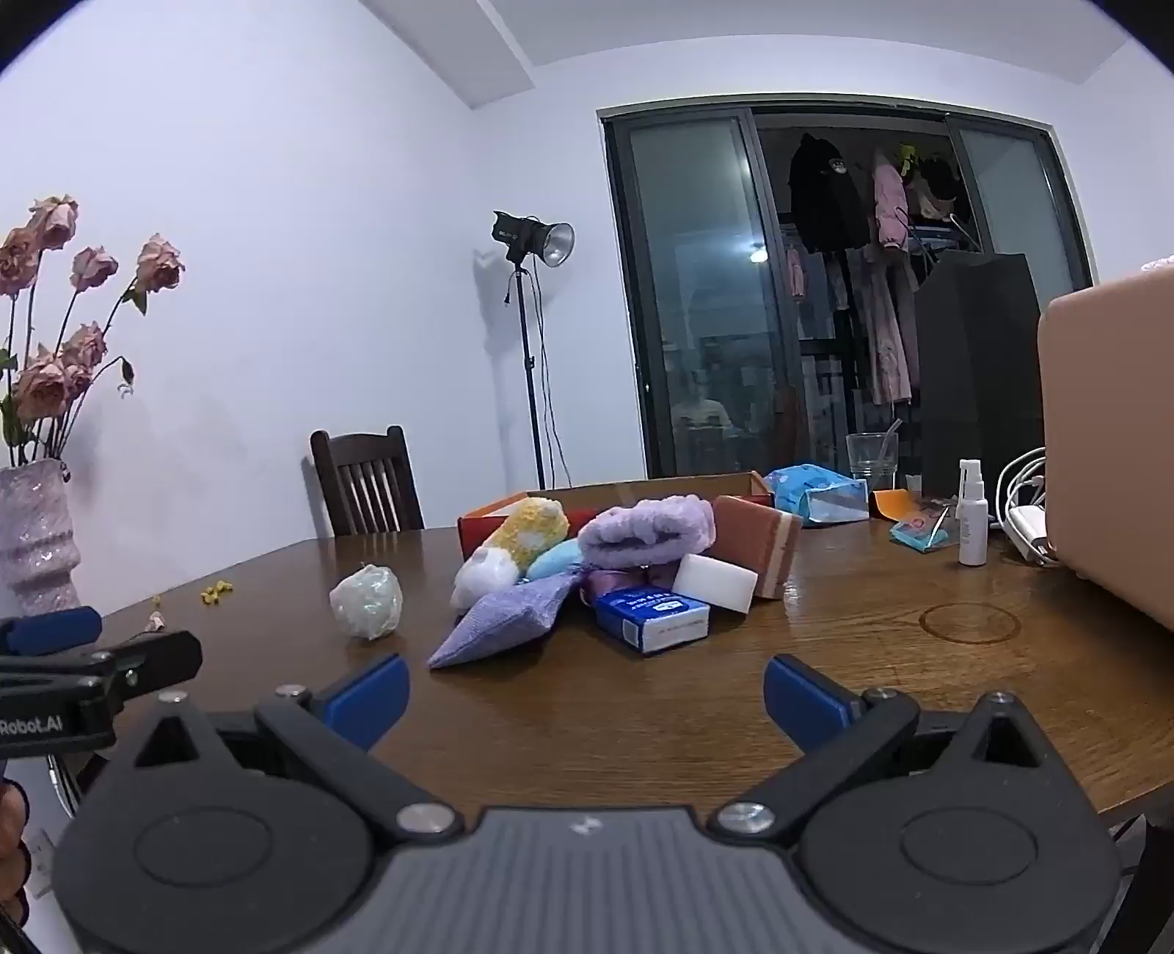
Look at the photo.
Relative to the fuzzy purple roll located at <654, 531>, the white sponge block located at <711, 581> is, in the camera's directions, 3.8 cm right, 3.5 cm down and 2.2 cm back.
Relative to the blue tissue pack located at <646, 617>, the white sponge block located at <711, 581> is, in the camera's directions, 4.9 cm right, 2.0 cm up and 2.7 cm forward.
